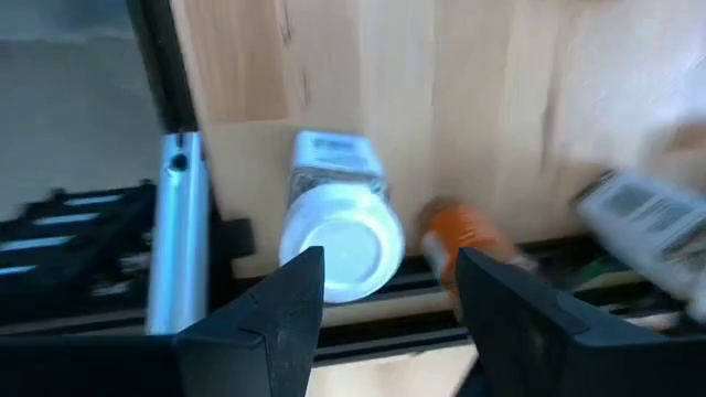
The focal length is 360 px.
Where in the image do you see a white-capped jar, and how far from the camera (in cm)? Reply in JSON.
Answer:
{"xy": [340, 236], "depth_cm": 13.2}

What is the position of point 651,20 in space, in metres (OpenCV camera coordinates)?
(0.178, -0.110, 0.216)

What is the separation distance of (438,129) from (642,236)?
5.48 inches

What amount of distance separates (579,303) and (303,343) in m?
0.058

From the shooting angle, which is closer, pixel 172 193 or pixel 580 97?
pixel 172 193

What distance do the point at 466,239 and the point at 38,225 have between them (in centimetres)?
26.8

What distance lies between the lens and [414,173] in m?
0.237

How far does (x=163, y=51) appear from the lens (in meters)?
0.190

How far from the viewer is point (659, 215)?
0.215 meters

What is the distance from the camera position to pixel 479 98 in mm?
222

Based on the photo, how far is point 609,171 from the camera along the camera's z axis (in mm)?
256

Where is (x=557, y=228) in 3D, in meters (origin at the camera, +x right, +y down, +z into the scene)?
(0.151, 0.022, 0.270)

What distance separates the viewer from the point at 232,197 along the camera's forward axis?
228 mm

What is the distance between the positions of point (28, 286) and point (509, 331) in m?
0.300

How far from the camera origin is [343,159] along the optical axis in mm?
167

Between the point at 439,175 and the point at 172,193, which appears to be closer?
the point at 172,193

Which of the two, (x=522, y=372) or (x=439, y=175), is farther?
(x=439, y=175)

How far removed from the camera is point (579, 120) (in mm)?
237
